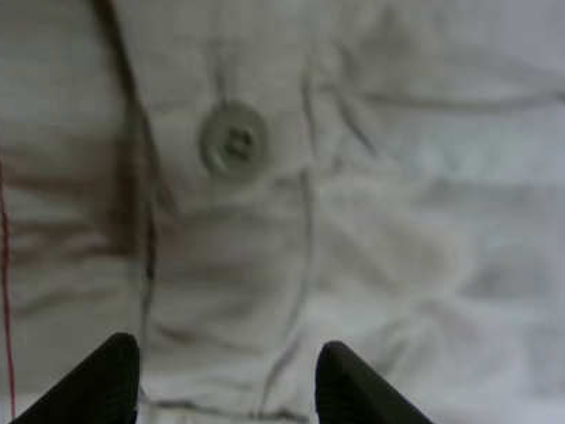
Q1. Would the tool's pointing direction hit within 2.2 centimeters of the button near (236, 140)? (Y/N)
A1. N

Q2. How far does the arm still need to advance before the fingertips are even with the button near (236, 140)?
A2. Roughly 1.7 inches

